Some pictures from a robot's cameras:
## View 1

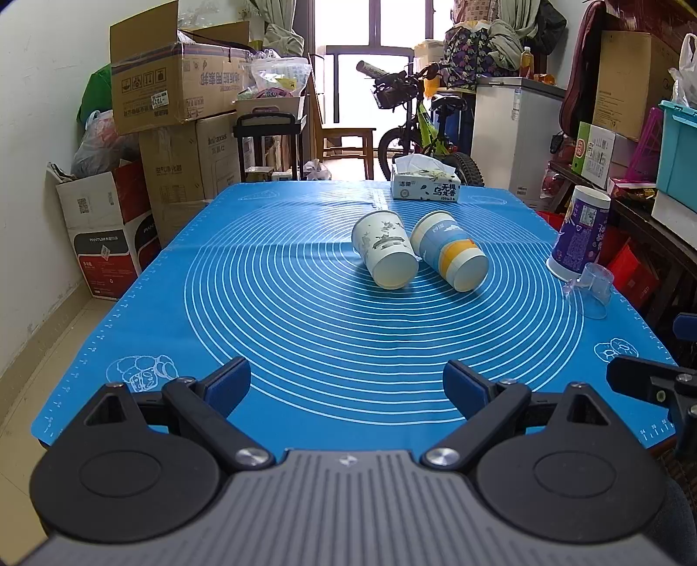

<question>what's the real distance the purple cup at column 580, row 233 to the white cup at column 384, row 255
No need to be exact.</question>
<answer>0.27 m or so.</answer>
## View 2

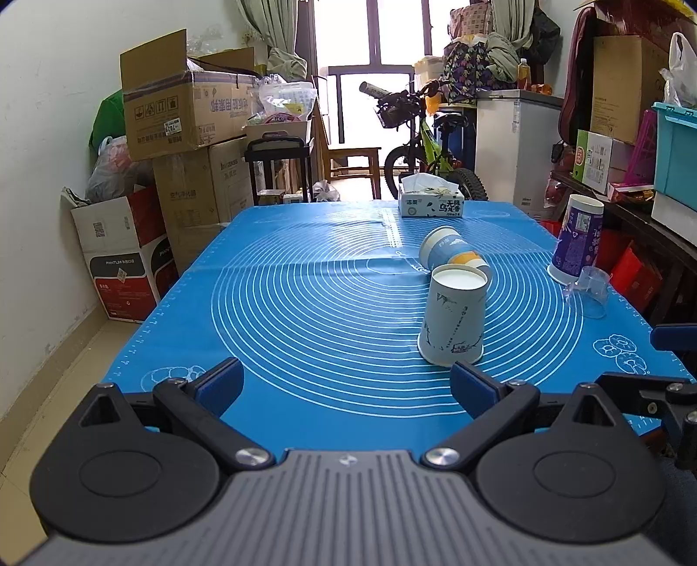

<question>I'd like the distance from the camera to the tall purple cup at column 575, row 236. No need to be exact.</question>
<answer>Around 0.37 m.</answer>
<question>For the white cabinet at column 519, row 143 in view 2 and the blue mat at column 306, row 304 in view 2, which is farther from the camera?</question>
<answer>The white cabinet is farther.</answer>
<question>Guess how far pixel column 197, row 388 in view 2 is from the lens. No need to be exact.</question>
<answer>The depth is 0.10 m.</answer>
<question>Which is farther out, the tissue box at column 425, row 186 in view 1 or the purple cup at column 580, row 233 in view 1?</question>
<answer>That would be the tissue box.</answer>
